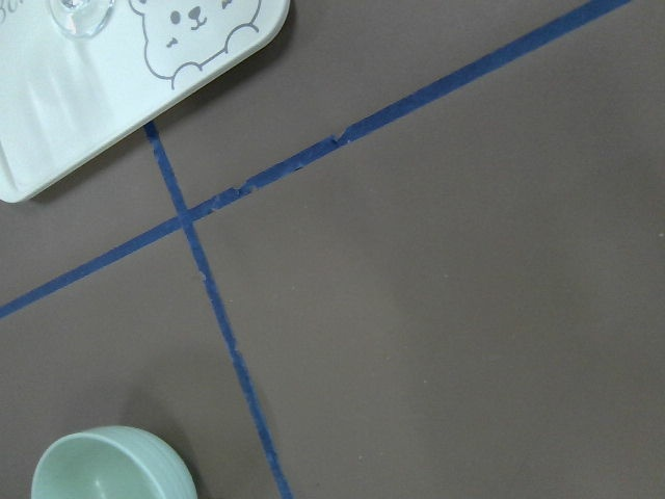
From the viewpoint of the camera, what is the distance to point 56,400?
42.0cm

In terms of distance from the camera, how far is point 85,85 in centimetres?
37.8

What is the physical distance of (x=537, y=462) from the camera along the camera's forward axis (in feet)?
0.930

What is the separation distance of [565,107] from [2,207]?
1.486 ft

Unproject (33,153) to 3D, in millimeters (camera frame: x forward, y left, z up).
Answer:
(402, 252, 79)

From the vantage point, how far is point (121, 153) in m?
0.373

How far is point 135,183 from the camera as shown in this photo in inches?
14.58

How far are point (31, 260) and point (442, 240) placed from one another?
35.2 cm

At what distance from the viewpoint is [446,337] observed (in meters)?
0.296

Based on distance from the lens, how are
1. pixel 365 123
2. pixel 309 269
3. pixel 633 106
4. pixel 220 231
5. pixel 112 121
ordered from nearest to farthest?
pixel 633 106, pixel 365 123, pixel 309 269, pixel 220 231, pixel 112 121

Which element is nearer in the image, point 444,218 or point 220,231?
point 444,218

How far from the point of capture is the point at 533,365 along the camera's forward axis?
28.0 cm

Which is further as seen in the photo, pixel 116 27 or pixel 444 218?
pixel 116 27

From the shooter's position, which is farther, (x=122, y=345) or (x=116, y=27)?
(x=122, y=345)

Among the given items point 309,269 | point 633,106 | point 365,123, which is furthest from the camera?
point 309,269

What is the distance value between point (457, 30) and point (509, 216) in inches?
4.41

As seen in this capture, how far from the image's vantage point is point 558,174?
0.267 metres

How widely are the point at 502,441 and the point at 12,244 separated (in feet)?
1.397

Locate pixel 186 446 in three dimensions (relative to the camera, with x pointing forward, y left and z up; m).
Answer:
(0.374, 0.115, -0.155)

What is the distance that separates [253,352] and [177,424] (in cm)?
9.4

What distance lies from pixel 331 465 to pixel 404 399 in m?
0.073

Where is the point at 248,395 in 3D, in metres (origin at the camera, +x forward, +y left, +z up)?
(0.350, 0.062, -0.108)

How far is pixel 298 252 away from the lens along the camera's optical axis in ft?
1.071
